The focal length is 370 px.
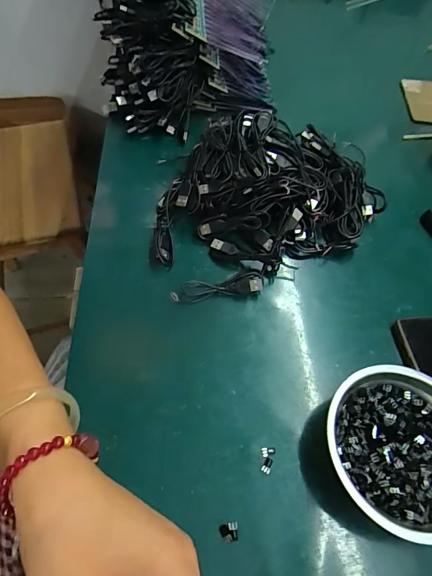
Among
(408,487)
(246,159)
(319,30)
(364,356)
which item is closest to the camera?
(408,487)

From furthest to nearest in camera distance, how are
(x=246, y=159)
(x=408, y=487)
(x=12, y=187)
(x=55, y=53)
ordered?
1. (x=55, y=53)
2. (x=12, y=187)
3. (x=246, y=159)
4. (x=408, y=487)

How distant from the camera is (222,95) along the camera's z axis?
0.56 metres

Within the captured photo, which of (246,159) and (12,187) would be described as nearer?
(246,159)

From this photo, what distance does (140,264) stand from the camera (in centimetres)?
41.9

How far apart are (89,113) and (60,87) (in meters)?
0.12

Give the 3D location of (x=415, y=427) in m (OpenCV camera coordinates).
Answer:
(0.173, 0.121, 0.325)

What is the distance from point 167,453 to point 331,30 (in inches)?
38.95

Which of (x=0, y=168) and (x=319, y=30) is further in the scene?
(x=319, y=30)

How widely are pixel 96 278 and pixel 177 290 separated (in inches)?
3.61

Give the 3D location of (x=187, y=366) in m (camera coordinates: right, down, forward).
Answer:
(-0.028, 0.075, 0.357)

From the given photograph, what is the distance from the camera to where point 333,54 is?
3.161 feet

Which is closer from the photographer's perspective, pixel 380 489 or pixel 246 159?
pixel 380 489

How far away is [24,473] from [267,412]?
210 mm

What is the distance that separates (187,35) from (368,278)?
1.295 ft

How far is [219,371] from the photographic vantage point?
0.36m

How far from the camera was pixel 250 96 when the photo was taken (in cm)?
58.4

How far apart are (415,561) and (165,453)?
21.4 centimetres

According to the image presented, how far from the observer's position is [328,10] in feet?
2.70

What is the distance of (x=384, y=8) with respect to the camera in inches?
33.25

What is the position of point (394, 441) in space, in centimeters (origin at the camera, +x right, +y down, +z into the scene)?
(15.2, 13.1, 32.0)

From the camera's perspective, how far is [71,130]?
1.41 m

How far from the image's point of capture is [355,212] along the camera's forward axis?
0.45m
